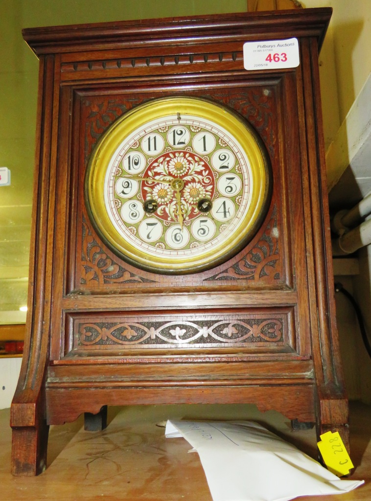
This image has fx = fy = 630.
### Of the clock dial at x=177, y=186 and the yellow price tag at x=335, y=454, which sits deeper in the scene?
the clock dial

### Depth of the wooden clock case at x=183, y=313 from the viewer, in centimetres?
50.2 cm

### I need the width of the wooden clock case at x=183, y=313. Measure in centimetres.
23.6 cm

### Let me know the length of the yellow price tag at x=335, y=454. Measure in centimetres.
3.2 cm

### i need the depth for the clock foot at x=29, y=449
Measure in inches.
18.2 in

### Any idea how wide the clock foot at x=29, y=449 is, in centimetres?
2.6 cm

